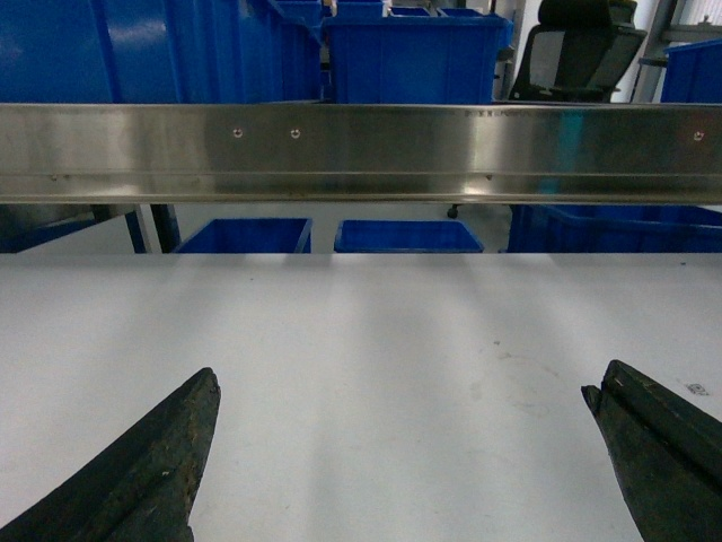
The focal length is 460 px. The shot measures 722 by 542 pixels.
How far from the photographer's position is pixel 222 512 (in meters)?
0.276

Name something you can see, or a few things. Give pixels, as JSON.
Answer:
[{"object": "rail", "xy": [361, 153]}]

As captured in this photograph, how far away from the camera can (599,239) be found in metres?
0.843

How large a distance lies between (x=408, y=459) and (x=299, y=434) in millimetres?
80

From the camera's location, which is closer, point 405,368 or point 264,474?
point 264,474

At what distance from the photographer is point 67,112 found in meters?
0.427

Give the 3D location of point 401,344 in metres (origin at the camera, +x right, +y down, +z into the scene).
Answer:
(0.026, 0.058, 0.421)

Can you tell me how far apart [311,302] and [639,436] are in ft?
1.341

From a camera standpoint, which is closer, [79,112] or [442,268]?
[79,112]

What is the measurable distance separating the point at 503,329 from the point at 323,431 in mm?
207

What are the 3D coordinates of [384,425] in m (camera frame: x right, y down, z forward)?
(0.009, 0.106, 0.337)

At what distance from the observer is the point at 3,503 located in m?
0.282

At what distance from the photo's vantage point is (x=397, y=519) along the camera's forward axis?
10.77 inches

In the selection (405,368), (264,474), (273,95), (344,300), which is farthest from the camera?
(273,95)

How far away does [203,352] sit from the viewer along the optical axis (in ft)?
1.337

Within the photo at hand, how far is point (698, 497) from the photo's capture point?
2.96 inches

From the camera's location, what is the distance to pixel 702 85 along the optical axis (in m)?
1.156

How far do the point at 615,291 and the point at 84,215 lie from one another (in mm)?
1124
